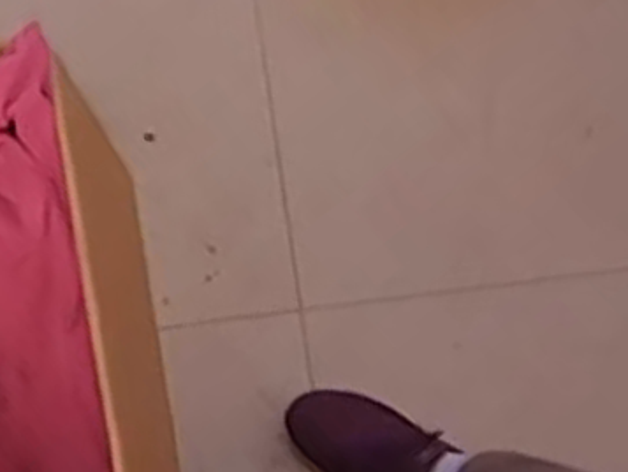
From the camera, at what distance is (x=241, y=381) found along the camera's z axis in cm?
113.9

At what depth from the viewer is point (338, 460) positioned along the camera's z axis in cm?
108.0

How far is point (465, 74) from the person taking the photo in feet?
4.268

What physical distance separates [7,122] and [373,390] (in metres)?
0.718

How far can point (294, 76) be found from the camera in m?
1.274

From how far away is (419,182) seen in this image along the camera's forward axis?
1279mm

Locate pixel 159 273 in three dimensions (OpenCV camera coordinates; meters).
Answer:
(-0.162, 0.039, 1.199)

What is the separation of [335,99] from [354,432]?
0.383 metres

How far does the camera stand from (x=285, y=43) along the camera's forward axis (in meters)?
1.287

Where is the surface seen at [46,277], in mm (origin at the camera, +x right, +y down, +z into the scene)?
(-122, 19, 519)

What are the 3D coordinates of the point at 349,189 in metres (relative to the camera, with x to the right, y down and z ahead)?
(0.037, -0.051, 1.257)

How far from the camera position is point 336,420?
1.088 m

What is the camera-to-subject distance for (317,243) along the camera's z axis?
122.7 centimetres

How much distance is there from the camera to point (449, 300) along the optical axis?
3.859ft

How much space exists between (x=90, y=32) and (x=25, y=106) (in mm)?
789

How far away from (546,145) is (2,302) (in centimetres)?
88.2
